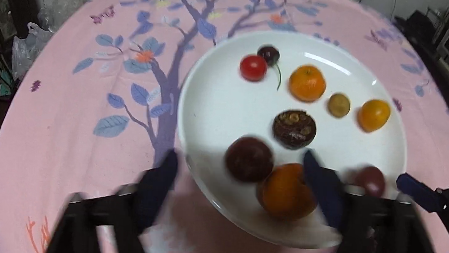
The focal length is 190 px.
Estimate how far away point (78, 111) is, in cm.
17.1
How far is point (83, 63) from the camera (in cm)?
21.3
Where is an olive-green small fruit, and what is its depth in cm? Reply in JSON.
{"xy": [339, 105], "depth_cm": 19.1}
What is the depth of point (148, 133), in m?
0.177
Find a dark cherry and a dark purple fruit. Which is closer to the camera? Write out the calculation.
Dark cherry: pixel (268, 55), depth ≈ 22.4 cm
Dark purple fruit: pixel (249, 159), depth ≈ 13.0 cm
Depths: 13.0 < 22.4
Answer: dark purple fruit
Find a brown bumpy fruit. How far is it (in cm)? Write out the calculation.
Pixel: (294, 129)
Edge pixels: (279, 113), (309, 143)
Apparent span = √((309 − 279)² + (143 − 113)²) = 42 px
Actual span ≈ 4.0 cm
Depth = focal length × actual span ÷ apparent span = 190 × 4.0 ÷ 42 = 18.1 cm
